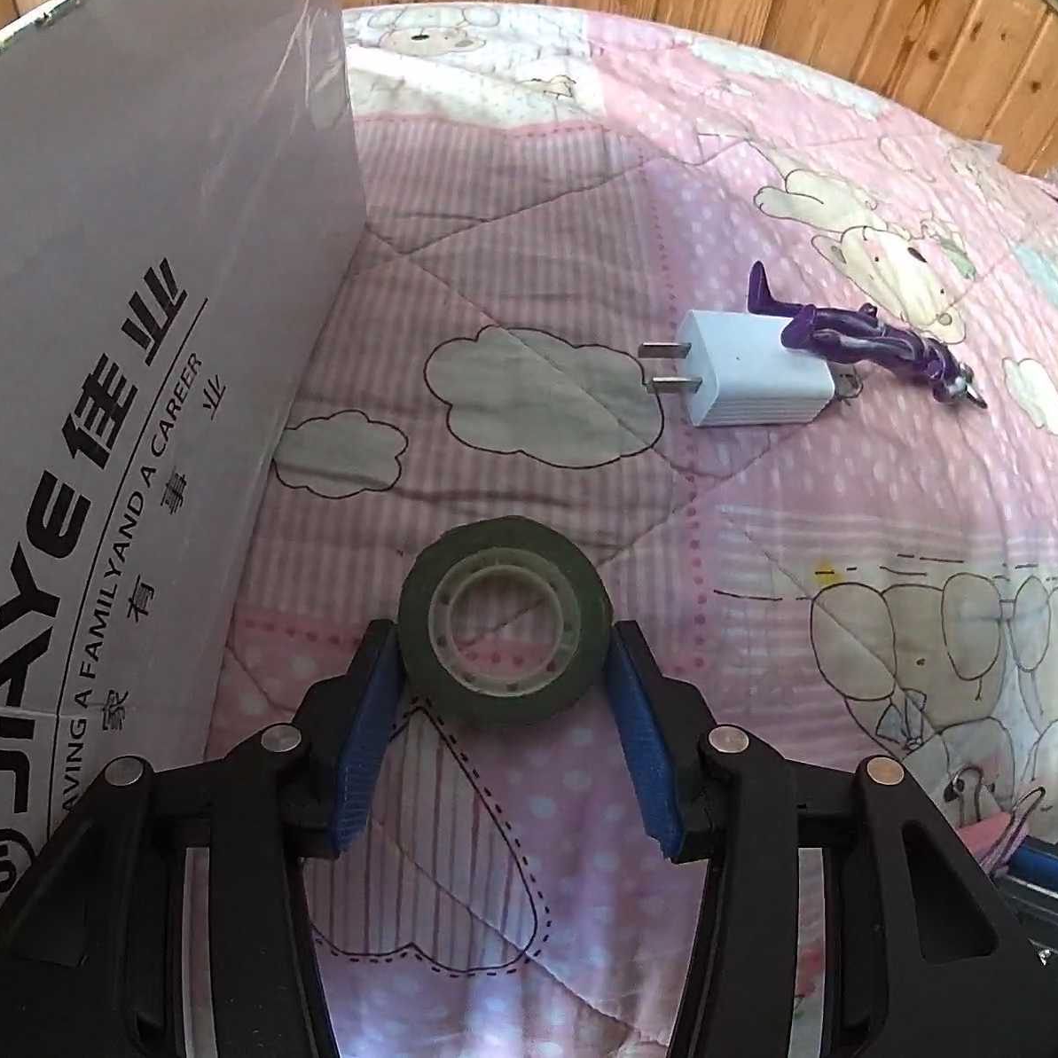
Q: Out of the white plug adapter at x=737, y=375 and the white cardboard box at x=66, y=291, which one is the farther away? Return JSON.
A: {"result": "white plug adapter"}
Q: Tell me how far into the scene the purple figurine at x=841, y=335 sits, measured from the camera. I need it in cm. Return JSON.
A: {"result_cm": 13.5}
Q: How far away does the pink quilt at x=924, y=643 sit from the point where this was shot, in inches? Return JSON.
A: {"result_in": 4.9}
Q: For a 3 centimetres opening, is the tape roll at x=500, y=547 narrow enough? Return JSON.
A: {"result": false}
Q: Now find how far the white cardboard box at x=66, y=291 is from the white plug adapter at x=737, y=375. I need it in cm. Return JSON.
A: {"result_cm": 14.6}
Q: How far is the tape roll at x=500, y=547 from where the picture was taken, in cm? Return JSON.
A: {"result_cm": 12.4}
